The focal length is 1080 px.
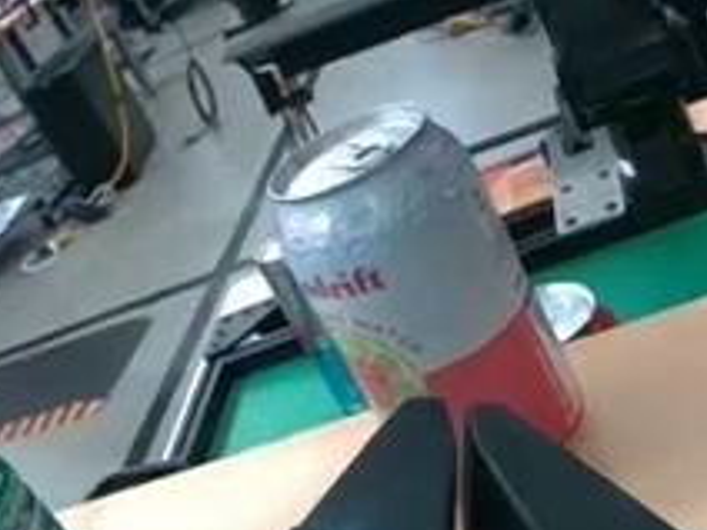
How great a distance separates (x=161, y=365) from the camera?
118.99 inches

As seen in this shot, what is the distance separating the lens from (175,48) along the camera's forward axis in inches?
222.87

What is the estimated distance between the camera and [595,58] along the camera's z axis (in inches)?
26.77

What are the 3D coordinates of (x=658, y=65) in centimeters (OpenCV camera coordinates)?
(19.5, -12.8, 69.0)

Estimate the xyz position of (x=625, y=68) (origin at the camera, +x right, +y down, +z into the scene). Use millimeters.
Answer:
(174, -126, 689)

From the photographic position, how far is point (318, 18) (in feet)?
3.877

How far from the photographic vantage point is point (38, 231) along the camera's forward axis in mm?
4618

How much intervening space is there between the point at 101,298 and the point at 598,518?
3689mm

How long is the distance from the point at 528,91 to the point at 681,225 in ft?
8.167

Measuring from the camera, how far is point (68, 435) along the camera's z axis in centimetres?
291.2

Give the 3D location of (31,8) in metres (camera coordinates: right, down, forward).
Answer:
(-1.456, -1.163, 4.873)

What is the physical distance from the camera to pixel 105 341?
10.948 ft

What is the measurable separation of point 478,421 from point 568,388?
0.265 m

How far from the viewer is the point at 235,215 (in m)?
3.756

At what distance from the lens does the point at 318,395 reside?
768 millimetres

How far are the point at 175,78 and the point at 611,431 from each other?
17.280ft
